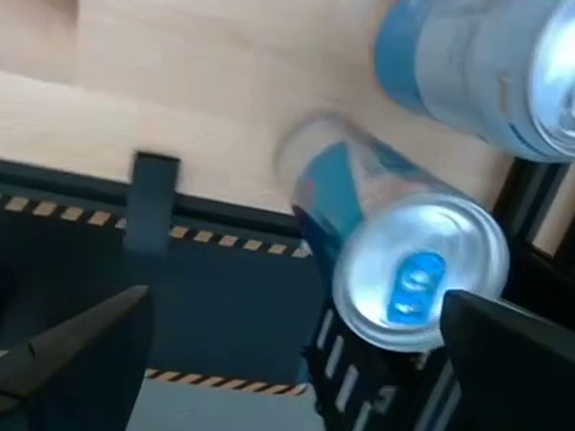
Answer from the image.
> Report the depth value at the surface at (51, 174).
approx. 24.3 cm
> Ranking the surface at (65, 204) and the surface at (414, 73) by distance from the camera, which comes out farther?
the surface at (65, 204)
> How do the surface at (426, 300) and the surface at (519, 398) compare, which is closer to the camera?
the surface at (519, 398)
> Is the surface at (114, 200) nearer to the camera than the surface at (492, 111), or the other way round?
the surface at (492, 111)
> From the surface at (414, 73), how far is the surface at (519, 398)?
approx. 14.6 cm
